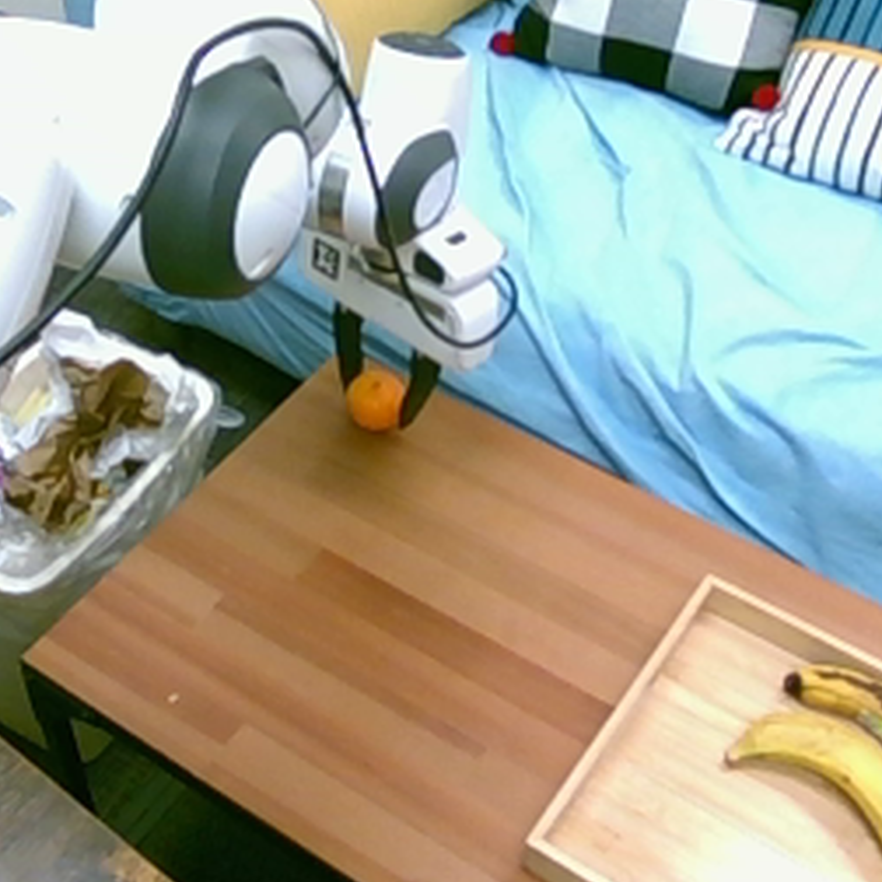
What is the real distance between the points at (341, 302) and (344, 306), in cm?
0.5
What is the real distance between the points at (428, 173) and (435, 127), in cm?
4.9
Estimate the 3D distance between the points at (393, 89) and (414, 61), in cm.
2.7
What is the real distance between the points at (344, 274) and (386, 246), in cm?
19.5
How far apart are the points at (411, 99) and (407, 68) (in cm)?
2.5
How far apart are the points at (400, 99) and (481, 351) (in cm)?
23.4
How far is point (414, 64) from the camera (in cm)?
102.7
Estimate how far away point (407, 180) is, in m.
0.994
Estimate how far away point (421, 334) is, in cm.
117.6
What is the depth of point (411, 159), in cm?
99.7
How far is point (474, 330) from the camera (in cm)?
113.8
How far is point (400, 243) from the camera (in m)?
1.020
